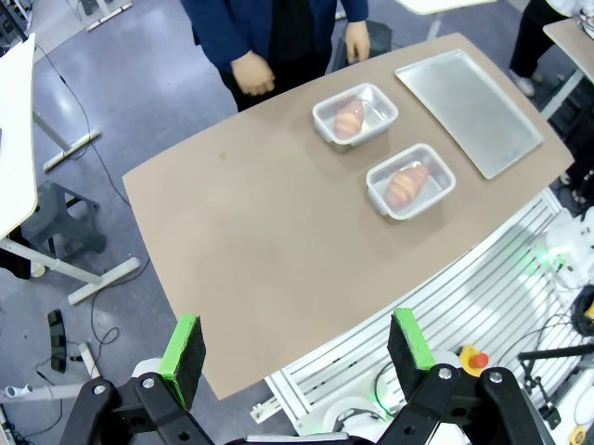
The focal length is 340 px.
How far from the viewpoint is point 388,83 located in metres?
0.871

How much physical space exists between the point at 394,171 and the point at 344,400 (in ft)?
1.808

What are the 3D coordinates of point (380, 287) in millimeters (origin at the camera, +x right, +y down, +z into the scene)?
(176, 127, 684)

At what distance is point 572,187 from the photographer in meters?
1.715

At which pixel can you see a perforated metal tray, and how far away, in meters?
(469, 109), 0.841 meters

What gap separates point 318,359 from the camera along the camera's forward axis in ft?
2.519

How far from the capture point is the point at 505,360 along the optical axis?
742mm

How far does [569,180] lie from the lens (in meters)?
1.713

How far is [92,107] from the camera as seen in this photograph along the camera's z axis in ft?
6.548

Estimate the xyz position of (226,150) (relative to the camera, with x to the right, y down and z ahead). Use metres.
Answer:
(-0.172, -0.189, 0.801)

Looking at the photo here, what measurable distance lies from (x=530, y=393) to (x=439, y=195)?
0.623 meters

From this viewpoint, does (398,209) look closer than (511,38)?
Yes

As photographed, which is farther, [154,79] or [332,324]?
[154,79]

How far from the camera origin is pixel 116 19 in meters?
2.355

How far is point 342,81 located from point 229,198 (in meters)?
0.457

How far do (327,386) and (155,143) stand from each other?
1.699 m

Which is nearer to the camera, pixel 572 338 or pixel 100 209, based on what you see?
pixel 572 338

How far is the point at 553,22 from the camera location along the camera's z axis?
4.315 feet
